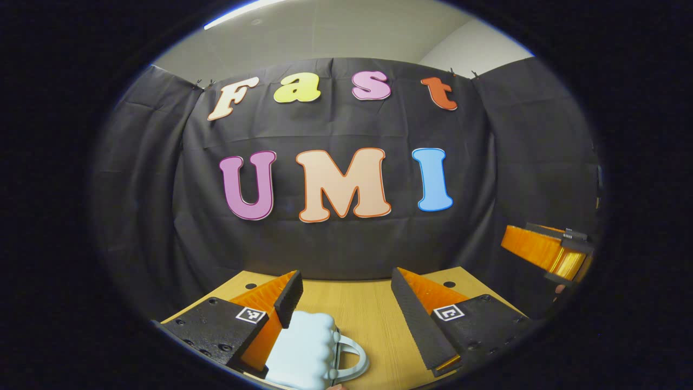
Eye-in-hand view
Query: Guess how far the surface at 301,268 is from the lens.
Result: ~665 millimeters
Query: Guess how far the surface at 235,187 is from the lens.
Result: ~616 millimeters
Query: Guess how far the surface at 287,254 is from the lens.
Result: ~656 millimeters
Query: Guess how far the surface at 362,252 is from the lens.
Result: ~655 millimeters
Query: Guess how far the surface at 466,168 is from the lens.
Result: ~630 millimeters
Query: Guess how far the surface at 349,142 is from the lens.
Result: ~618 millimeters
